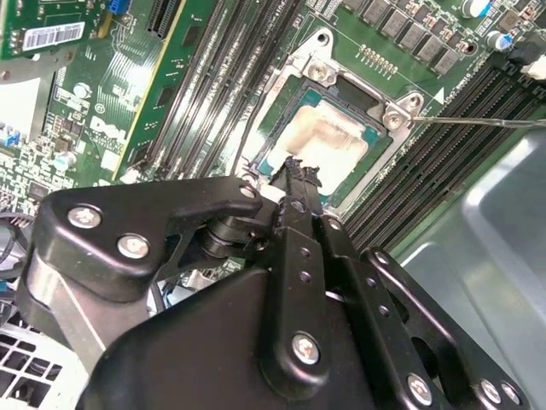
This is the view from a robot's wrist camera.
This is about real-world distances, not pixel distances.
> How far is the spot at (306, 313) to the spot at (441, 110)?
About 14.8 cm
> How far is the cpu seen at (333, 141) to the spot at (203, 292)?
About 12.2 cm
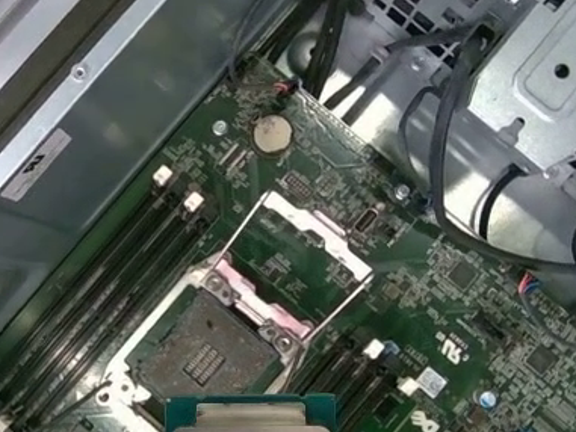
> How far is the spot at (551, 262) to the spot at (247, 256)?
About 15.2 cm
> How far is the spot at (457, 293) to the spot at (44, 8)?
About 27.9 cm
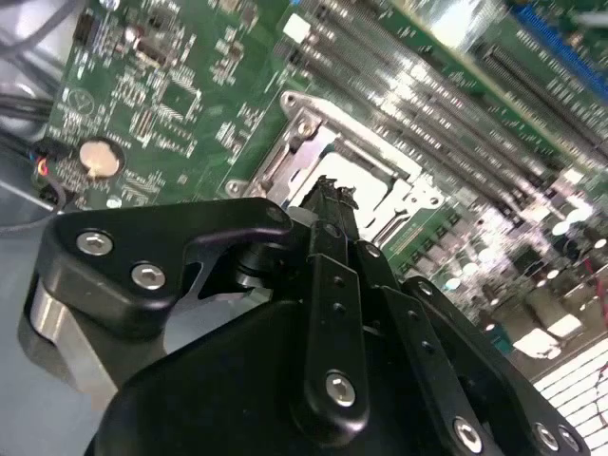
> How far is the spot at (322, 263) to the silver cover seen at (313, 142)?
About 10.1 cm
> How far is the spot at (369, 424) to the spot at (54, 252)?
About 6.3 cm
